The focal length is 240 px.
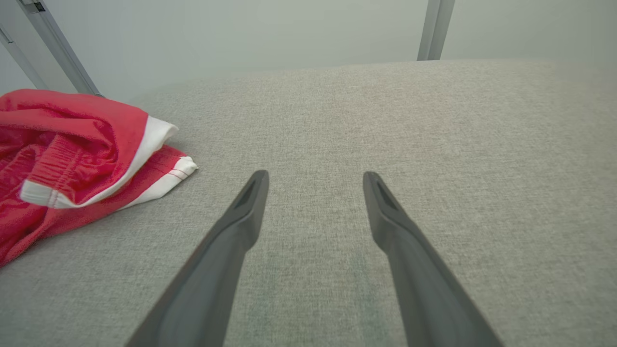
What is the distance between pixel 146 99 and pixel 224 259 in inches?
14.76

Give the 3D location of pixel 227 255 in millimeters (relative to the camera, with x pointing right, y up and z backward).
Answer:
(-23, -26, -67)

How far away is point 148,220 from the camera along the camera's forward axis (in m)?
0.17

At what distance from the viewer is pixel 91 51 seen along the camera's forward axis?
0.62 metres

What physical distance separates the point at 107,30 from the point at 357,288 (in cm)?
84.0

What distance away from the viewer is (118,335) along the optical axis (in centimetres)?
11.7

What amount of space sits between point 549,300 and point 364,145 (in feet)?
0.47

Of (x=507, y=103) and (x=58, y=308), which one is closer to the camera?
(x=58, y=308)

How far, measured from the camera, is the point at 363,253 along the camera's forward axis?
13.5 cm

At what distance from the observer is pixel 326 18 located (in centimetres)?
58.4

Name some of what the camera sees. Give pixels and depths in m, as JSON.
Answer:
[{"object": "crumpled red-and-white garment", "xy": [72, 153], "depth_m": 0.141}]

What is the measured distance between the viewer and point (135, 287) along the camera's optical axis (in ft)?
0.44

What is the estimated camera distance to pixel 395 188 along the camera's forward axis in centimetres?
16.4

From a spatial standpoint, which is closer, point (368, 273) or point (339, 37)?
point (368, 273)

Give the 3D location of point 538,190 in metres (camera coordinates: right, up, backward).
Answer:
(0.154, -0.017, -0.152)

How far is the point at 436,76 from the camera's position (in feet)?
0.95

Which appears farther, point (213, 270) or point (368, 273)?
point (368, 273)

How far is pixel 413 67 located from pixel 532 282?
0.944ft
